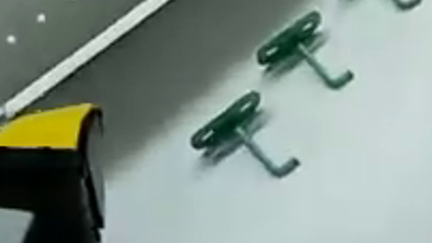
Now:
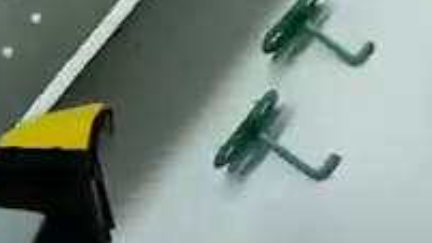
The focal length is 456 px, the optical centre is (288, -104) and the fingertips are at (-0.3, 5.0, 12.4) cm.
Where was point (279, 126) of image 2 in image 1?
[256, 126]
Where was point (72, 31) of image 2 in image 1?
[100, 13]
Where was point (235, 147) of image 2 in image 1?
[213, 133]
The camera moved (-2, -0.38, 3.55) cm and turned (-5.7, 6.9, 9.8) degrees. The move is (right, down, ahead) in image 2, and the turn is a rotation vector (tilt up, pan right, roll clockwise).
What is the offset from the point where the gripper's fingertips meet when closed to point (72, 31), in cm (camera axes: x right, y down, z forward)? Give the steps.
In image 1: (100, 13)
Lens distortion: large, but it mostly cancels out here
With the camera's turn undone = (100, 13) rotated by (5.7, -6.9, -9.8) degrees = (58, 7)
Shift in y = 7 - 31 = -24 px
Pixels from centre = 7 - (-104) = 111 px
Depth = (focal length * move down - pixels from centre * move ahead) / shift = (456 * (-0.38) - 111 * 3.55) / (-24) = (-173.28 - 394.05) / (-24) = -567.33 / (-24) = 23.6 cm
Right of the camera: about -12.6 cm
Down from the camera: about 7.8 cm
Offset = (right, down, depth) - fingertips = (-12.6, 7.8, 23.6) - (-0.3, 5.0, 12.4) = (-12.3, 2.8, 11.2) cm
If I closed now, would that point be between the fingertips? no
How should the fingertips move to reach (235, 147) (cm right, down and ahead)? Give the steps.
In image 1: (213, 133)
Lens distortion: large, but it mostly cancels out here
With the camera's turn undone = (213, 133) rotated by (5.7, -6.9, -9.8) degrees = (197, 96)
Shift in y = 96 - 147 = -51 px
Pixels from centre = 96 - (-104) = 200 px
Depth = (focal length * move down - pixels from centre * move ahead) / shift = (456 * (-0.38) - 200 * 3.55) / (-51) = (-173.28 - 710) / (-51) = -883.28 / (-51) = 17.3 cm
Right of the camera: about -2.3 cm
Down from the camera: about 10.7 cm
Offset = (right, down, depth) - fingertips = (-2.3, 10.7, 17.3) - (-0.3, 5.0, 12.4) = (-2.0, 5.7, 4.9) cm
If I closed now, would that point be between the fingertips? no
